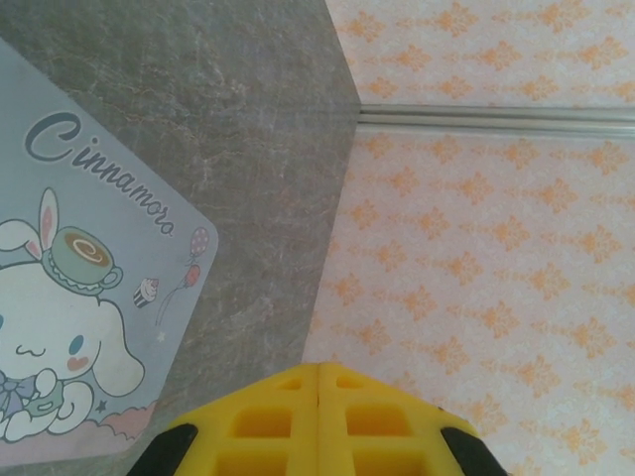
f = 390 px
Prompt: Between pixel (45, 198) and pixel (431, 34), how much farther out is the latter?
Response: 413 millimeters

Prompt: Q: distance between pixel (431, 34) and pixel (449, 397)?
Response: 540 millimeters

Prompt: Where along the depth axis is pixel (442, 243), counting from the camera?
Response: 666 millimeters

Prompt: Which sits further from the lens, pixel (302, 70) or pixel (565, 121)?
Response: pixel (565, 121)

